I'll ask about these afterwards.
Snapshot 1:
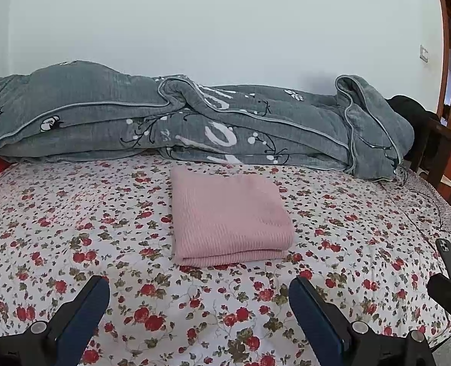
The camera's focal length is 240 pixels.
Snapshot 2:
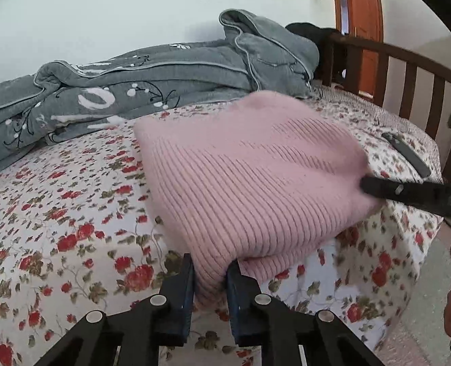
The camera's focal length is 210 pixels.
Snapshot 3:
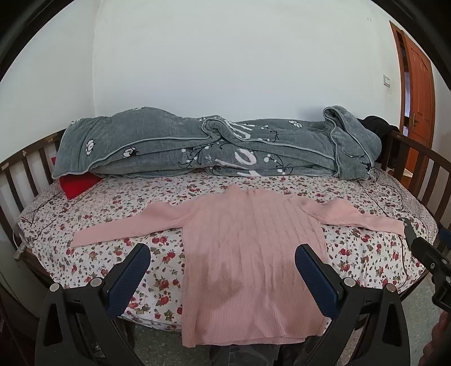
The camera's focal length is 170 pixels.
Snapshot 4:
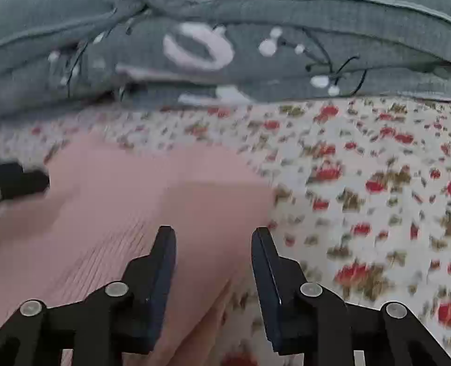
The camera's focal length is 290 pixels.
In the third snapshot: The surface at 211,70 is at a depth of 82.3 cm.
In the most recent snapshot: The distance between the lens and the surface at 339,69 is 33.0 cm.
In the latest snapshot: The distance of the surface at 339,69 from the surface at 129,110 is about 31.6 cm.
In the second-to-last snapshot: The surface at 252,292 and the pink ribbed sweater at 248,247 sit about 10.9 cm from each other.
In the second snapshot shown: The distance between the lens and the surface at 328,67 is 71.0 cm.
